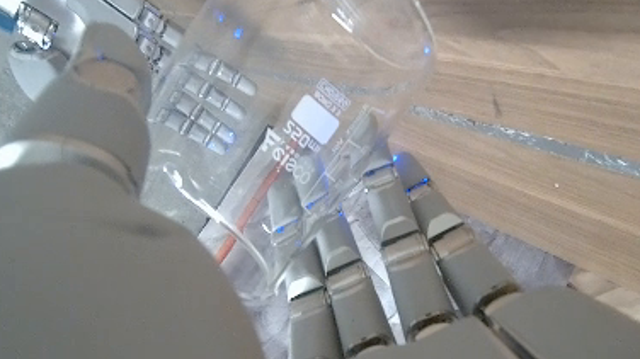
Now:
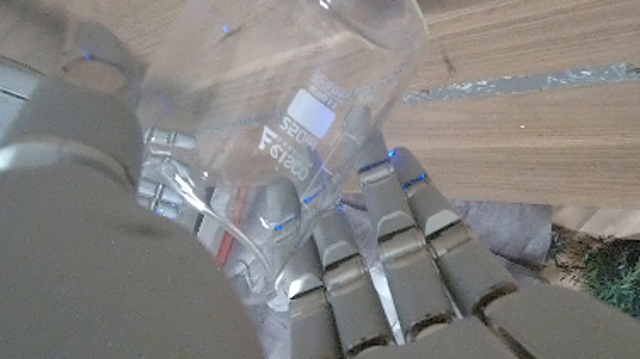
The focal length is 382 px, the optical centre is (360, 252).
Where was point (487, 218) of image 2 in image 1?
[510, 253]
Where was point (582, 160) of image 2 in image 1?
[609, 237]
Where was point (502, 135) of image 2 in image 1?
[537, 185]
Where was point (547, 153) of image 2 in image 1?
[576, 218]
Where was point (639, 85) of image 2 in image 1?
out of view
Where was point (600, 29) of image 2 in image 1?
[638, 130]
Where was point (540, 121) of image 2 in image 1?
[573, 187]
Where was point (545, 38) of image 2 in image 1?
[587, 118]
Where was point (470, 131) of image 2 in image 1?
[508, 171]
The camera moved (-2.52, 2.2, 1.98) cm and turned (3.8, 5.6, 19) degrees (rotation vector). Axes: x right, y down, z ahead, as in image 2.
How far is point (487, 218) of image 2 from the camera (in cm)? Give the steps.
Match in image 1: (510, 253)
Lens distortion: small
Without the rotation = (510, 253) rotated by (-3.8, -5.6, -19) degrees = (465, 236)
Parallax in x = 465 - 487 = -22 px
Pixels from centre = 465 - 360 = 105 px
Depth = (focal length · move right - pixels from centre · move ahead) / parallax = (382 · (-2.52) - 105 · 1.98) / (-22) = (-962.64 - 207.9) / (-22) = -1170.54 / (-22) = 53.2 cm
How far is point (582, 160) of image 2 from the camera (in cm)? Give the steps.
Match in image 1: (609, 237)
Lens distortion: small, but non-square pixels can throw off triangulation
Estimated depth ≈ 36.3 cm
